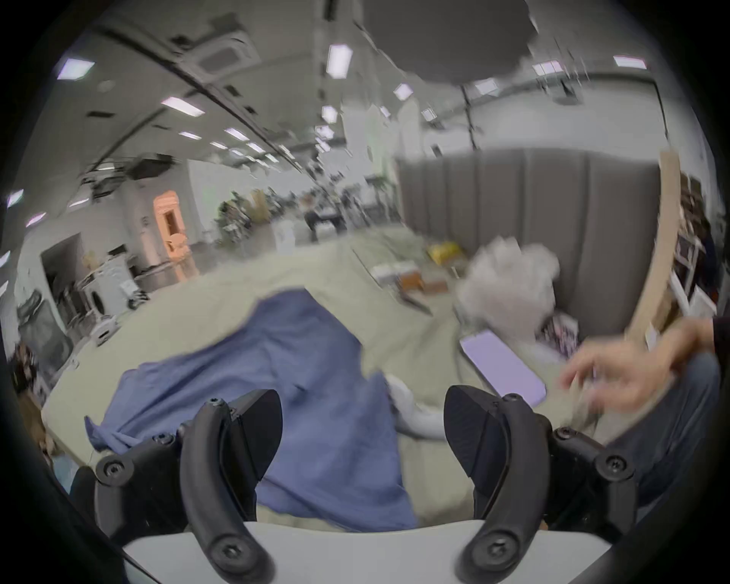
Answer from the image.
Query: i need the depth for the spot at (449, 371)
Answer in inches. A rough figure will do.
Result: Somewhere near 13 inches.
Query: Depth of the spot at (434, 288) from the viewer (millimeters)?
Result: 536 millimeters.
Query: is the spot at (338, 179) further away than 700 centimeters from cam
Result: No.
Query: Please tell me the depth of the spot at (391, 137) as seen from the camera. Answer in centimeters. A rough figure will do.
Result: It's 320 centimeters away.
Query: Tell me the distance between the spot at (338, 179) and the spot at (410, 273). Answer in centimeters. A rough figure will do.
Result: My estimate is 400 centimeters.
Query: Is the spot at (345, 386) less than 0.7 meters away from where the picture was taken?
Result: Yes.
